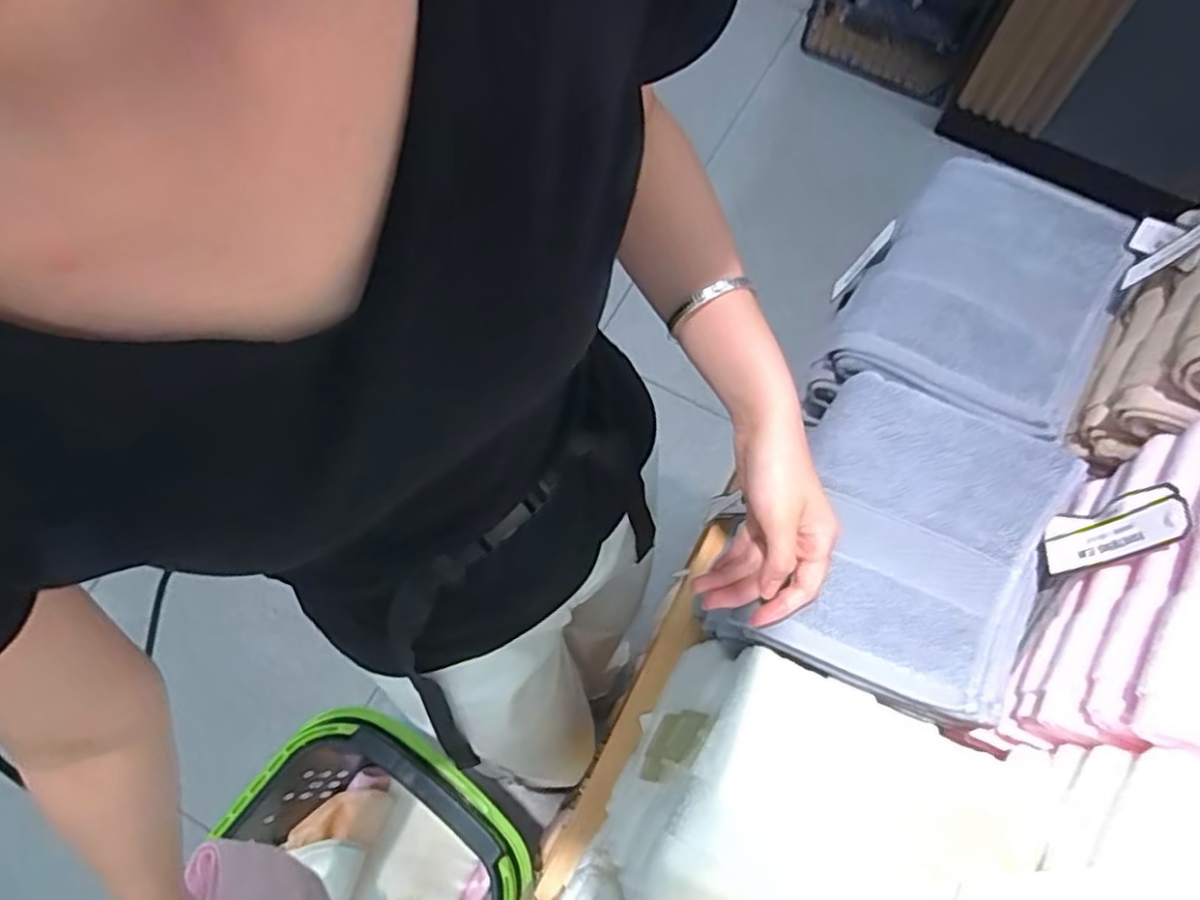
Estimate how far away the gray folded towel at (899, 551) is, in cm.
47.2
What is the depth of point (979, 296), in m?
0.521
